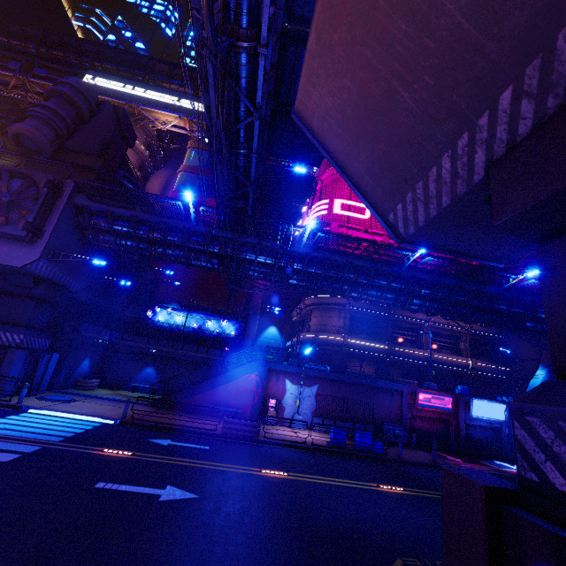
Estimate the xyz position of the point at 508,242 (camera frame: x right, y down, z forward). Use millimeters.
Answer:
(5446, -974, 6848)

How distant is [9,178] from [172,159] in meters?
42.6

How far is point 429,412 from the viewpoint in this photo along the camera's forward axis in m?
25.2

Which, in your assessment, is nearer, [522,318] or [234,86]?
[234,86]

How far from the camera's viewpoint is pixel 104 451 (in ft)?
35.7

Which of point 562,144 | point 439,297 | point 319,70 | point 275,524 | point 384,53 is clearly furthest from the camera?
point 439,297

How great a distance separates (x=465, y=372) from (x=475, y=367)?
1.20 meters

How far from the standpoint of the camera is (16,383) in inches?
677

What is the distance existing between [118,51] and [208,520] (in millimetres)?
59929

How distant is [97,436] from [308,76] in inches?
629

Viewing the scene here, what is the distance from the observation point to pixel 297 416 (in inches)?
869

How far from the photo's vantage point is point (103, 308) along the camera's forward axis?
85.6ft

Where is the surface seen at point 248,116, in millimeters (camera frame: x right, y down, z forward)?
(-1568, -7483, 12703)

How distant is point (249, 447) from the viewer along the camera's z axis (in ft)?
49.7

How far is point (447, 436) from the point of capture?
25016mm

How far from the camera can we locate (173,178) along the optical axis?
175 ft

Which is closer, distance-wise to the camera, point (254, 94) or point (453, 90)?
point (453, 90)

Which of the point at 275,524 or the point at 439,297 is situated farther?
the point at 439,297

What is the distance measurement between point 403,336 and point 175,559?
3190 centimetres

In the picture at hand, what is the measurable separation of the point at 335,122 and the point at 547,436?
7219mm

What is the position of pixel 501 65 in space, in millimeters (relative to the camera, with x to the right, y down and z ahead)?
(3121, -3096, 4035)

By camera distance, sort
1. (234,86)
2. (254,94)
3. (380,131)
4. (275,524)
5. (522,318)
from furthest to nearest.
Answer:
(522,318), (254,94), (234,86), (275,524), (380,131)

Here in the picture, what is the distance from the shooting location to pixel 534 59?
374 cm
